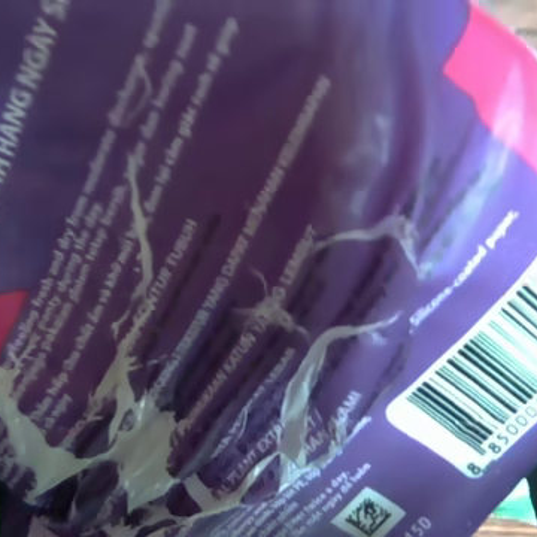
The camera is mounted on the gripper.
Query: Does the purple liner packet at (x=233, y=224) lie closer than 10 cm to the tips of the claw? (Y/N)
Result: Y
